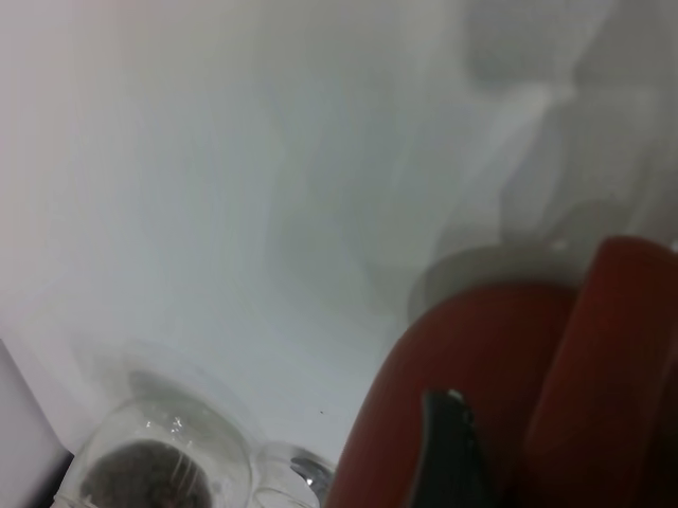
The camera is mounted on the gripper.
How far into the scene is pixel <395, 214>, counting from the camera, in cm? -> 16.4 centimeters or so.
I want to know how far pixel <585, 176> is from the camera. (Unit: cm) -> The depth is 13.0 centimeters.
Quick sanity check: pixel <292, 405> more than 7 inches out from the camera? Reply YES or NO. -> YES
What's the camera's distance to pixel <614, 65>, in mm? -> Its depth is about 111 millimeters.
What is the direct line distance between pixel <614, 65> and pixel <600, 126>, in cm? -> Around 1.3 centimeters.
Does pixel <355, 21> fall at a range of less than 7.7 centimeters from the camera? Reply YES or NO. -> NO
